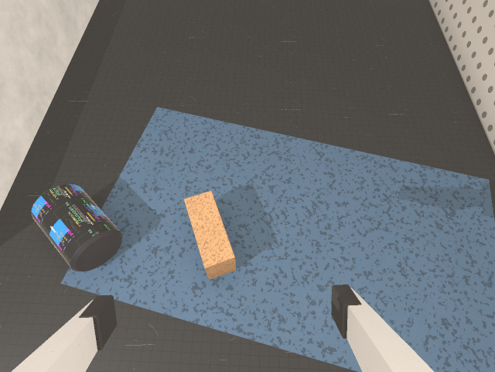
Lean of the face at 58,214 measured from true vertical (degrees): 83
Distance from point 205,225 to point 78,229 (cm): 16.2
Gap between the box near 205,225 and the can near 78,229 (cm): 9.7
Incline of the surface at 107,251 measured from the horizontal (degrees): 90
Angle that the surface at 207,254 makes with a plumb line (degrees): 90
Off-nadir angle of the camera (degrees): 29
